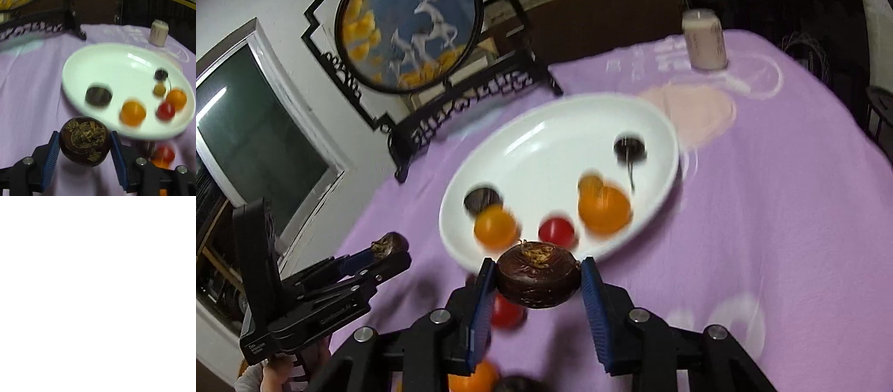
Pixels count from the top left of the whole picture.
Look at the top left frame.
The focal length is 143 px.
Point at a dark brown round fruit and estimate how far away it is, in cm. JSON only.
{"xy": [85, 141], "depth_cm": 10.3}
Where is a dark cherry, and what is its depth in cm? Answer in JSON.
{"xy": [161, 74], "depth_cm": 26.6}
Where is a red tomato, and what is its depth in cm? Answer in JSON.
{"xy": [166, 111], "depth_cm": 18.7}
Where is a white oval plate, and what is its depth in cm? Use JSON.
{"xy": [107, 60], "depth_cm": 31.4}
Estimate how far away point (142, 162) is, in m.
0.074
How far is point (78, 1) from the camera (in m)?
0.896
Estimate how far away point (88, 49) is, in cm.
30.2
